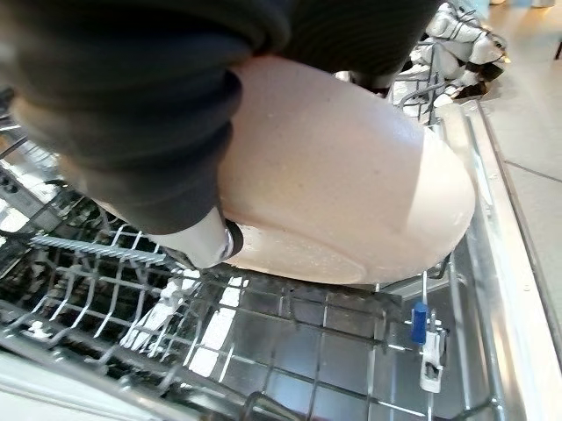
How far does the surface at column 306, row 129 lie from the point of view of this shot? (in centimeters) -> approx. 7.8 cm
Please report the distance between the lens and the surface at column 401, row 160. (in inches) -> approx. 3.2 in
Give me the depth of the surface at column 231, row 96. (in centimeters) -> approx. 6.2 cm
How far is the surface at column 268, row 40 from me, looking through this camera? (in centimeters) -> approx. 5.8 cm
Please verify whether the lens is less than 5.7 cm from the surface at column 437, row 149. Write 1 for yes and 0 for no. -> 0
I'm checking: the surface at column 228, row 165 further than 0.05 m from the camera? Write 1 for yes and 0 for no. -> 1
